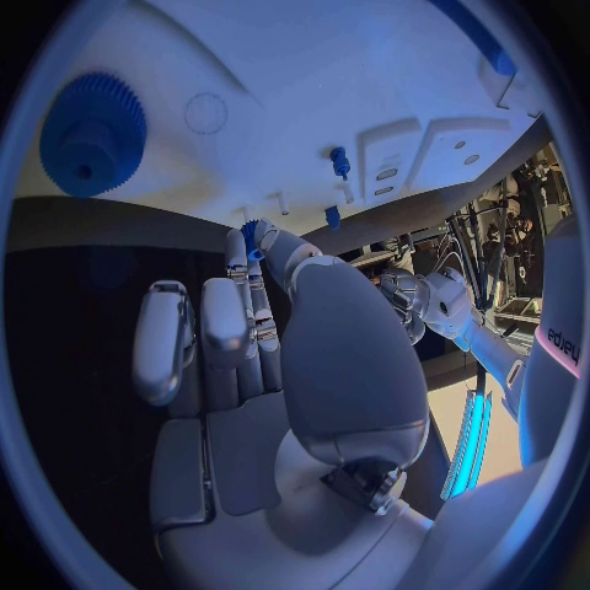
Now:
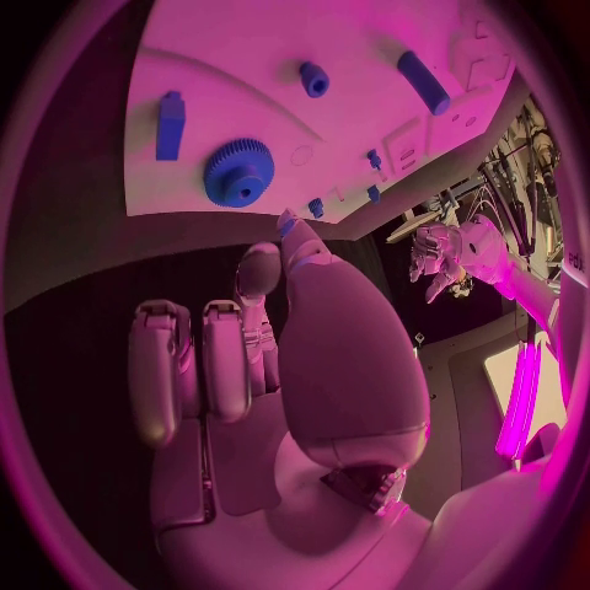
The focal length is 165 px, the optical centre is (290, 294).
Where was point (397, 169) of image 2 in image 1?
[369, 191]
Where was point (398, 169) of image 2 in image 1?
[370, 192]
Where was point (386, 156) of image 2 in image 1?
[358, 165]
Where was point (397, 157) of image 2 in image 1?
[373, 174]
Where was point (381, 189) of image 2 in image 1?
[343, 214]
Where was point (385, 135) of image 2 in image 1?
[364, 129]
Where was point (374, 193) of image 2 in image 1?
[333, 216]
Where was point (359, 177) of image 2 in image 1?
[315, 187]
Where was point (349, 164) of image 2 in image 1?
[300, 159]
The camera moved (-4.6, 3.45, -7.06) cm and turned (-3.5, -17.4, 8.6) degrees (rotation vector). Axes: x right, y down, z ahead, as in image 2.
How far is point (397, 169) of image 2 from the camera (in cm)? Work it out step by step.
Same point in image 1: (369, 191)
Lens distortion: too large to triangulate
Depth by eye ~ 20.4 cm
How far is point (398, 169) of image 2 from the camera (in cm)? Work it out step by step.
Same point in image 1: (370, 192)
Lens distortion: too large to triangulate
Depth by eye ~ 20.4 cm
